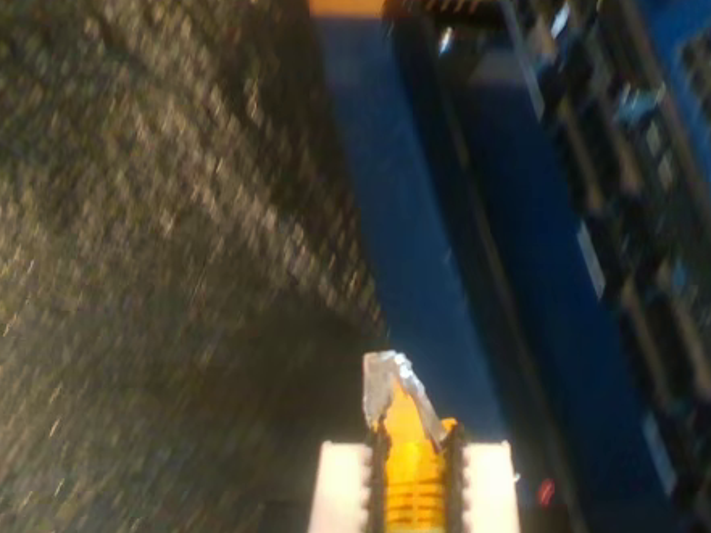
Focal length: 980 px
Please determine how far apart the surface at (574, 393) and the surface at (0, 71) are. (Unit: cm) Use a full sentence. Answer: The distance from the surface at (574, 393) to the surface at (0, 71) is 37.7 cm.
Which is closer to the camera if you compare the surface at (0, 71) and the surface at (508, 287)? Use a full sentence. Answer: Of the surface at (508, 287) and the surface at (0, 71), the one nearer the lens is the surface at (0, 71).
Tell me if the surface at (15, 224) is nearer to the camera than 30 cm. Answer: No.
